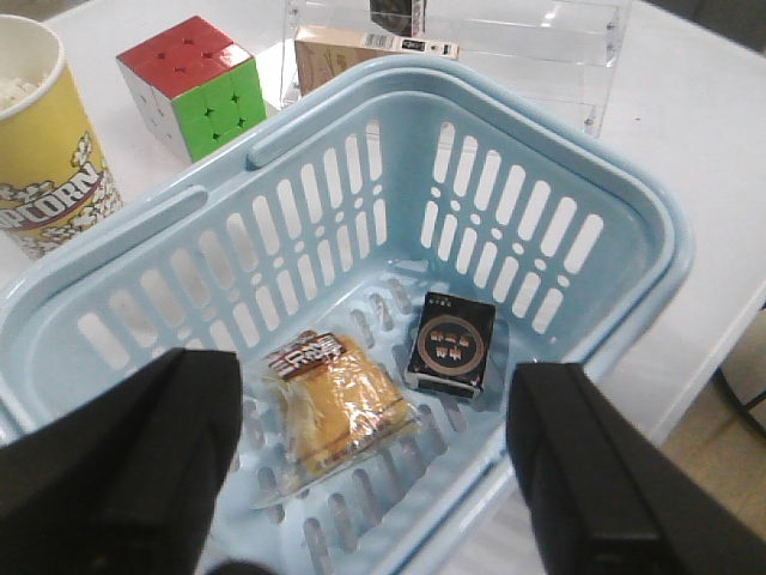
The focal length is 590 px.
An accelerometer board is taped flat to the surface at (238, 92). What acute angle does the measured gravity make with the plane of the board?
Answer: 2°.
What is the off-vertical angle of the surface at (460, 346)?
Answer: 89°.
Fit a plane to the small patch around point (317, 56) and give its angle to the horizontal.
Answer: 89°.
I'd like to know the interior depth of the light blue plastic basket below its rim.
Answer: 18.3 centimetres.
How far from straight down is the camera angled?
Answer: 32°.
